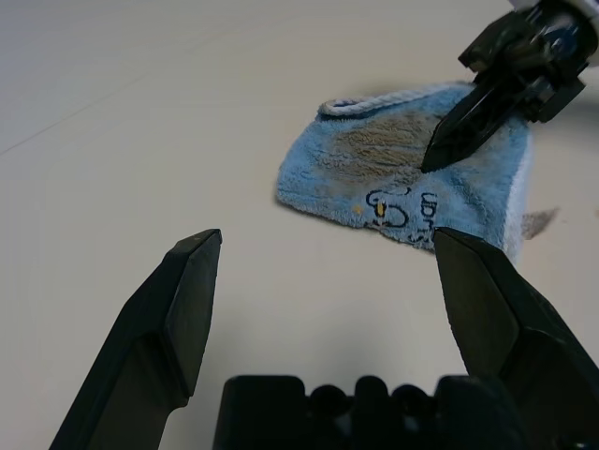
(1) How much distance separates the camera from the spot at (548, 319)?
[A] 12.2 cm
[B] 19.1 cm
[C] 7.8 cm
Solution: [C] 7.8 cm
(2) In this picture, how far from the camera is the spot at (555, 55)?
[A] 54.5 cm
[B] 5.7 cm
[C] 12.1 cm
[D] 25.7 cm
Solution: [D] 25.7 cm
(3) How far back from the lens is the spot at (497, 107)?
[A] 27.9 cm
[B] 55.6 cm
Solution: [A] 27.9 cm
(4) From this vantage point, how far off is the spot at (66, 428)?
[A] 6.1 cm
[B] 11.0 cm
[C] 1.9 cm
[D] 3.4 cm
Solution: [A] 6.1 cm
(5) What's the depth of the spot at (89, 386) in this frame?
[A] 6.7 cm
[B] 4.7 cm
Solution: [A] 6.7 cm
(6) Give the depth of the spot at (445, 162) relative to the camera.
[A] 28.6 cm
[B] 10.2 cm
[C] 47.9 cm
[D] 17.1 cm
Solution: [A] 28.6 cm
